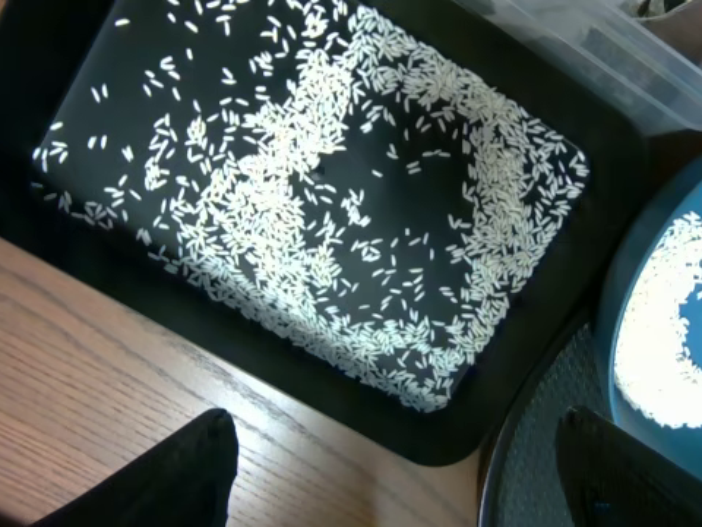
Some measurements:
- What's the z-distance of pixel (449, 401) from the camera (cm)? Reply in plain English.
- Maybe 25.8 cm.
- From pixel (92, 265), how far is pixel (449, 401) (cm)? Reply in plain English.
- Roughly 19.5 cm.
- Range to pixel (467, 343) (cm)? Reply in plain English.
- That's 25.4 cm.
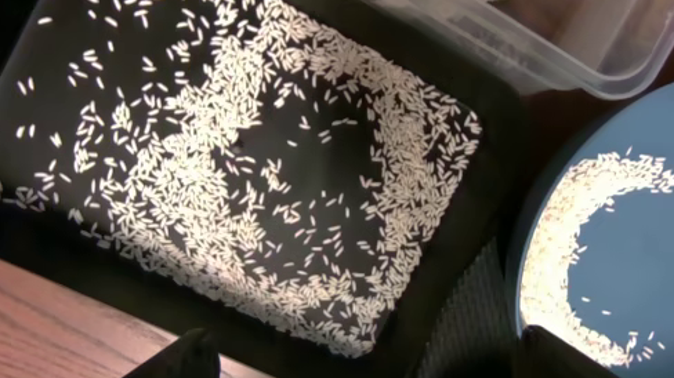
- What's the z-distance of pixel (242, 66) from the camera (cm)? Reply in plain English.
- Maybe 25.3 cm.
- From pixel (261, 247), how far is pixel (572, 284) (cm)? Reply in plain English.
- Roughly 18.8 cm.
- Range to pixel (303, 209) (cm)? Reply in plain English.
- That's 26.0 cm.
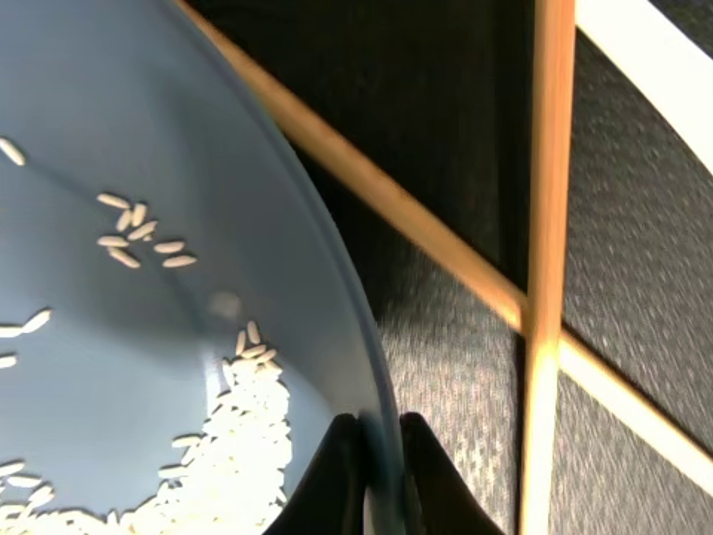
- What's the z-distance of pixel (712, 439) from the camera (cm)? Reply in plain English.
- Maybe 11.6 cm.
- From pixel (712, 439), how far is pixel (222, 367) (cm)? Reply in plain English.
- Roughly 12.2 cm.
- Range to pixel (603, 40) (cm)? Reply in plain English.
- That's 9.4 cm.
